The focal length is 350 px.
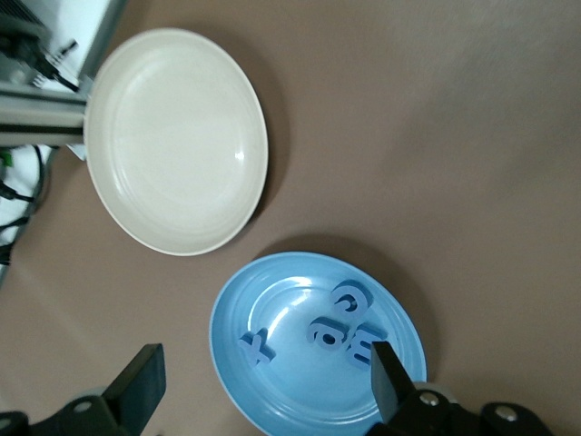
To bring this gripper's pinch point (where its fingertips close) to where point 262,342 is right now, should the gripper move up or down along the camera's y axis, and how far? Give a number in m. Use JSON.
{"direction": "down", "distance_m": 0.060}

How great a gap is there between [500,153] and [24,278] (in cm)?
56.0

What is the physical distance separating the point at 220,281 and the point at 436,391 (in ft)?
0.906

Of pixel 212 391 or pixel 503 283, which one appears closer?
pixel 503 283

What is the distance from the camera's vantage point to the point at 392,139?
0.273 m

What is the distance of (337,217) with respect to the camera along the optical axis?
301 millimetres

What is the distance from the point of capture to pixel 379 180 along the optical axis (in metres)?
0.283

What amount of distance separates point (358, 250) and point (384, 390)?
17.9 cm

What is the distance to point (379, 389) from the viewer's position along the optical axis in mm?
134

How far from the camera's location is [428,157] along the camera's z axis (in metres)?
0.268

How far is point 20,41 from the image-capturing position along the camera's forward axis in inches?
13.91

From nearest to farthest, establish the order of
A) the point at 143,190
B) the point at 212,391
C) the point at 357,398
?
the point at 357,398 < the point at 143,190 < the point at 212,391

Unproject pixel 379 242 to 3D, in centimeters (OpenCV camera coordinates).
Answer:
(7.3, 2.0, 29.4)

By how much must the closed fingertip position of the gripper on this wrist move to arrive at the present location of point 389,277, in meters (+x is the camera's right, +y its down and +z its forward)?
(0.093, -0.011, 0.133)

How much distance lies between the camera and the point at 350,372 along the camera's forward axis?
0.320m

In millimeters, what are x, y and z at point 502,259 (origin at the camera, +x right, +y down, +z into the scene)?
(159, 30, 265)

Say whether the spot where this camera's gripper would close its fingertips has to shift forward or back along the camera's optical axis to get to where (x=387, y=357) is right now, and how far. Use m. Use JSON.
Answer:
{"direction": "back", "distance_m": 0.033}

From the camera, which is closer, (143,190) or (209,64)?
(209,64)

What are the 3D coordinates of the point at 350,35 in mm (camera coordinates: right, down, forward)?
(45, -141, 268)

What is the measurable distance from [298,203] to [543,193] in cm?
18.4

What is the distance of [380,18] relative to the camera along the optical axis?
0.850 feet

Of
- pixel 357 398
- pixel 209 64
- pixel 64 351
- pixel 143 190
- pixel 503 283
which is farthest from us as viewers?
pixel 64 351

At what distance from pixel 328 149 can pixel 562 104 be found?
0.536 feet

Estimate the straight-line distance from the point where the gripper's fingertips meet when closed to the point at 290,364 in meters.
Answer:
0.195

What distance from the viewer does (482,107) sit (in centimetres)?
24.9

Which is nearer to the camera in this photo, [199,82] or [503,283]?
[503,283]

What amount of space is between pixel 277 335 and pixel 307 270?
0.080 metres
